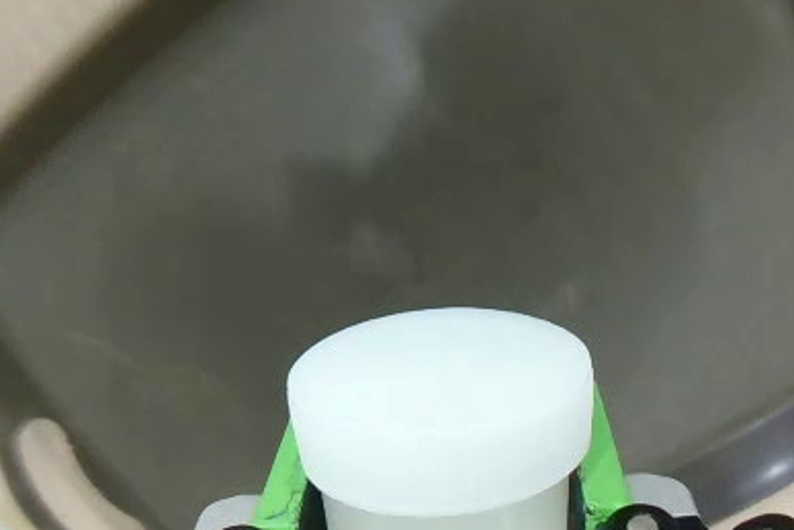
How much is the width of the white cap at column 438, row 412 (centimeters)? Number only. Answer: 4.8
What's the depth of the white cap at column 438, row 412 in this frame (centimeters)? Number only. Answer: 10.9
